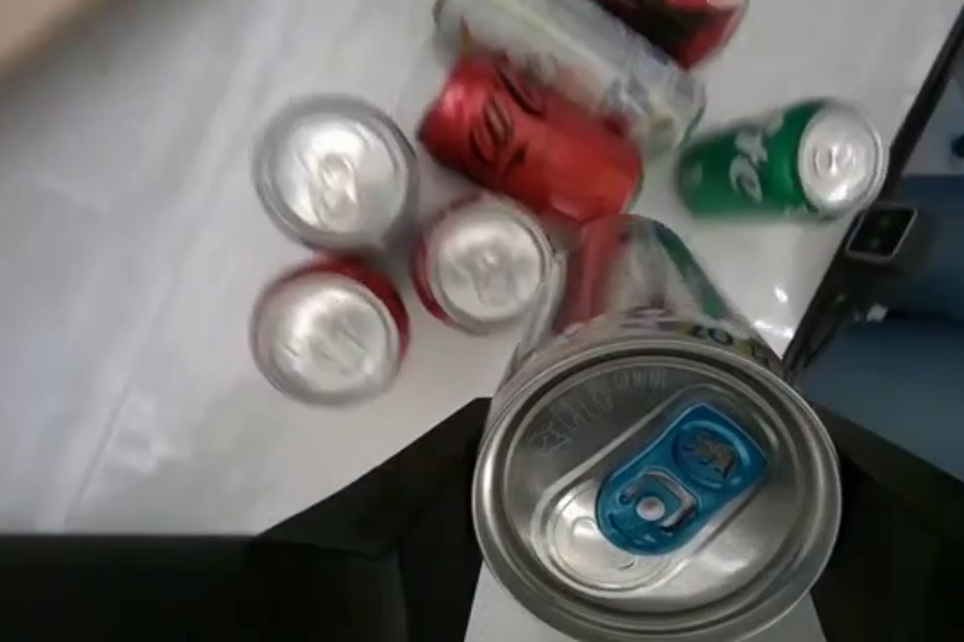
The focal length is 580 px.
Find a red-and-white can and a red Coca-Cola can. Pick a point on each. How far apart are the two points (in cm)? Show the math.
Red-and-white can: pixel (484, 255), depth ≈ 24.4 cm
Red Coca-Cola can: pixel (504, 131), depth ≈ 29.5 cm
Difference across the image ≈ 7.0 cm
Depth difference = 29.5 − 24.4 = 5.1 cm
Total distance = √(difference across the image² + depth difference²) = √(7.0² + 5.1²) = 8.7 cm
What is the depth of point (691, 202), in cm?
37.8
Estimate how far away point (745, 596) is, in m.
0.08
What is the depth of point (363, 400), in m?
0.25
